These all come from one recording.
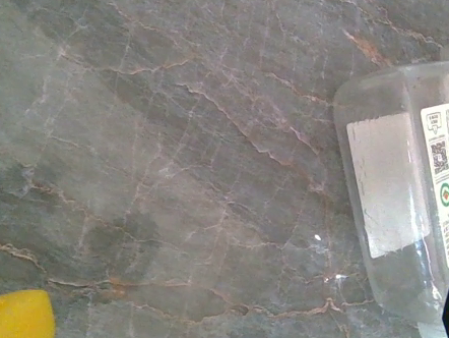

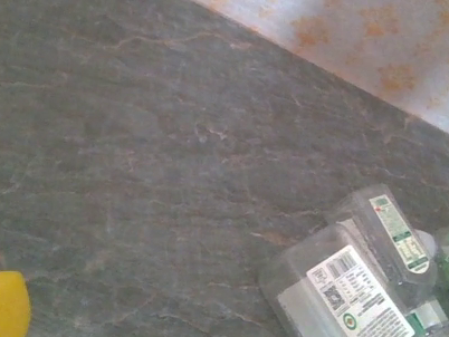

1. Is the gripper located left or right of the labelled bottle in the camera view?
Left
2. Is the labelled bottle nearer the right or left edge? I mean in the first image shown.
Right
